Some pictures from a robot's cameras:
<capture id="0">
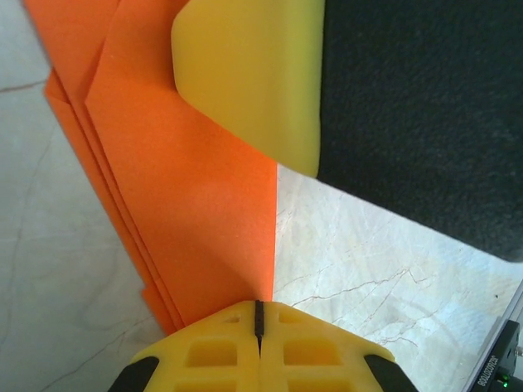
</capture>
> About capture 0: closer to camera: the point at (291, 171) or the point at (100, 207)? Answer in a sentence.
Of the point at (291, 171) and the point at (100, 207), the lower depth value goes to the point at (100, 207).
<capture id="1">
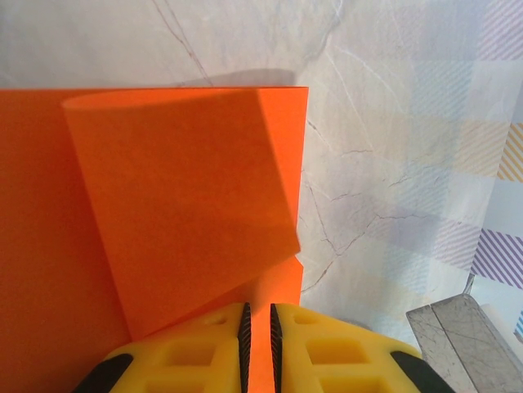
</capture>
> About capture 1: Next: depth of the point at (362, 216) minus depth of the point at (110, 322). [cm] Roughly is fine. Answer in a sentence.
The point at (362, 216) is farther from the camera than the point at (110, 322) by 8 cm.
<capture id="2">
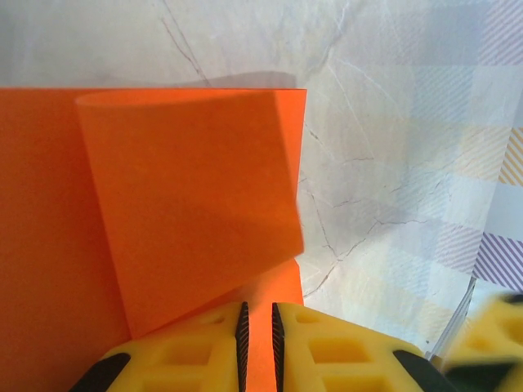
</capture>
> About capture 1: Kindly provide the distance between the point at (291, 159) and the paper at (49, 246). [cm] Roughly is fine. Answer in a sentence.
From the point at (291, 159) to the paper at (49, 246) it is 6 cm.
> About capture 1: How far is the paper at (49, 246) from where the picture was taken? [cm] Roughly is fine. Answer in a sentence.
The distance from the camera to the paper at (49, 246) is 5 cm.
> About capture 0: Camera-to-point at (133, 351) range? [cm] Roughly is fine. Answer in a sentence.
The picture puts the point at (133, 351) at a depth of 7 cm.
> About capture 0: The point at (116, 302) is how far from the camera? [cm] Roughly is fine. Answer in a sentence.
The picture puts the point at (116, 302) at a depth of 7 cm.
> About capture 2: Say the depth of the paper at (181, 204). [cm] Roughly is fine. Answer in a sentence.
Relative to the camera, the paper at (181, 204) sits at a depth of 7 cm.
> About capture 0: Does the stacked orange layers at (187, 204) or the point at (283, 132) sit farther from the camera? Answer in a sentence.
Between the stacked orange layers at (187, 204) and the point at (283, 132), the object deeper in the scene is the stacked orange layers at (187, 204).
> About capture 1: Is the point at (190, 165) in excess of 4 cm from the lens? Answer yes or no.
yes
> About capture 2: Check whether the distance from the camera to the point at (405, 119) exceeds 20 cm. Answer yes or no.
no
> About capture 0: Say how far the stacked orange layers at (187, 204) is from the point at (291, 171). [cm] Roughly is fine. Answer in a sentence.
The real-world distance between the stacked orange layers at (187, 204) and the point at (291, 171) is approximately 4 cm.
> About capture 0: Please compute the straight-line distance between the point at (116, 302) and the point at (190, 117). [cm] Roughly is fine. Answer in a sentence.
The straight-line distance between the point at (116, 302) and the point at (190, 117) is 4 cm.
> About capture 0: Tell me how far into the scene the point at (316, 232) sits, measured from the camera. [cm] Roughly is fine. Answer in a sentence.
The camera is separated from the point at (316, 232) by 11 cm.
